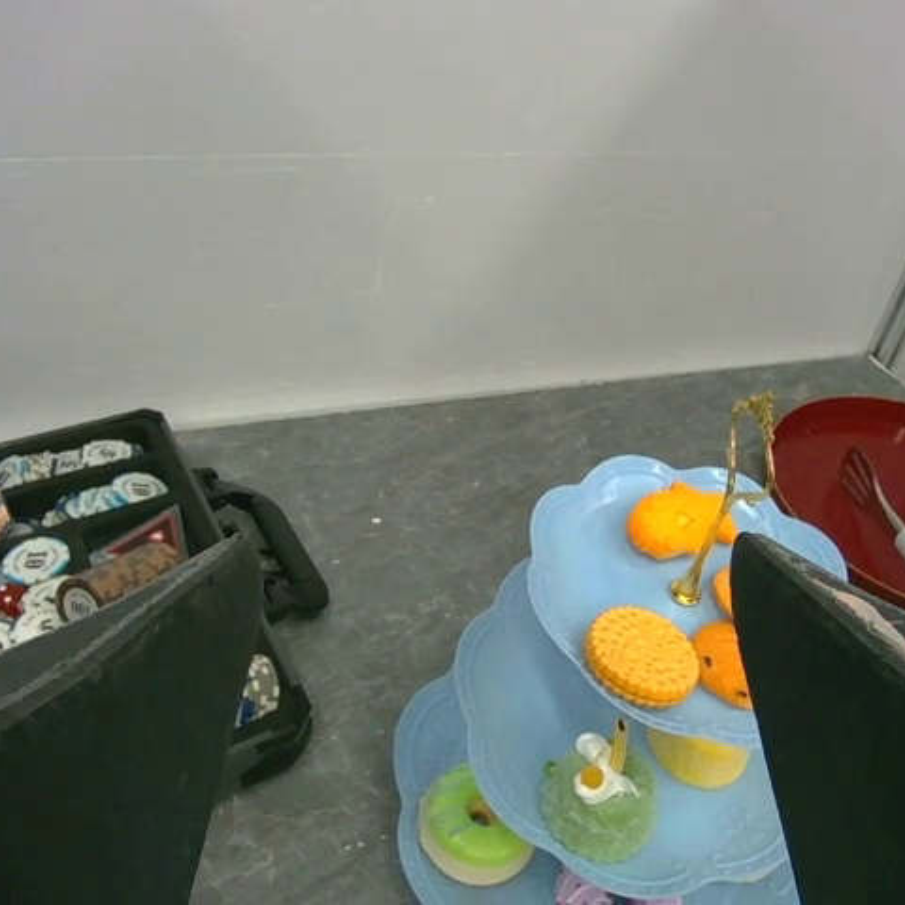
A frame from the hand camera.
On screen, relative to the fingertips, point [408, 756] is lower.
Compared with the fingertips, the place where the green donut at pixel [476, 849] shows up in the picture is lower.
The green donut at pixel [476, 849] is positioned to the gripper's left.
